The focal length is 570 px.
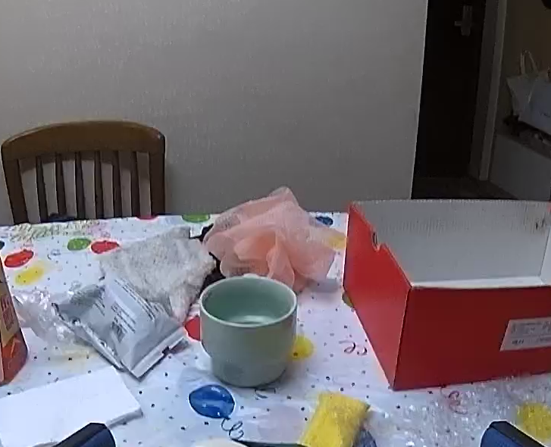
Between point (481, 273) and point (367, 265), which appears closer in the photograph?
point (367, 265)

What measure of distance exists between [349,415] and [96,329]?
267 mm

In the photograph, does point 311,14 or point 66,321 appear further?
point 311,14

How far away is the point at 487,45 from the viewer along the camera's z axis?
10.168ft

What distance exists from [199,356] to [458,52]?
3.076 m

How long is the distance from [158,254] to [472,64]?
298.7 centimetres

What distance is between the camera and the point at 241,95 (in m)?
1.485

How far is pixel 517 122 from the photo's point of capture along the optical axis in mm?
3088

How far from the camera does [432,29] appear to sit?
3072 millimetres

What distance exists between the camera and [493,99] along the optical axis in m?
3.150

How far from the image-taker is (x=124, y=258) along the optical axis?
0.704 meters

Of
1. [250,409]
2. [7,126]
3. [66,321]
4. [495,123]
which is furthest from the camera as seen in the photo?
[495,123]

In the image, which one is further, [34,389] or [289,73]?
[289,73]

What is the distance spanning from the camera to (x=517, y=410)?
46.1 centimetres

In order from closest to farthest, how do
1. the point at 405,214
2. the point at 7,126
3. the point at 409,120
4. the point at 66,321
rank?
1. the point at 66,321
2. the point at 405,214
3. the point at 7,126
4. the point at 409,120

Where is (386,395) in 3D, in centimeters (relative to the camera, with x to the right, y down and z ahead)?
(10.0, 15.4, 48.9)

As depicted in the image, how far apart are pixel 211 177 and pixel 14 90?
0.590m

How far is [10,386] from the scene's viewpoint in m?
0.488

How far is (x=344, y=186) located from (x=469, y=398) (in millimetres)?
1191

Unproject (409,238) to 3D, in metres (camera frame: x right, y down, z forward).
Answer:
(0.159, 0.016, 0.664)

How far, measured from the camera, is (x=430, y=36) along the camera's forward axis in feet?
10.123

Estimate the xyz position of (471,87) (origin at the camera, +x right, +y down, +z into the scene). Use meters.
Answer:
(1.170, -0.847, 3.238)

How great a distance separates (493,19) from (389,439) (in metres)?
3.153
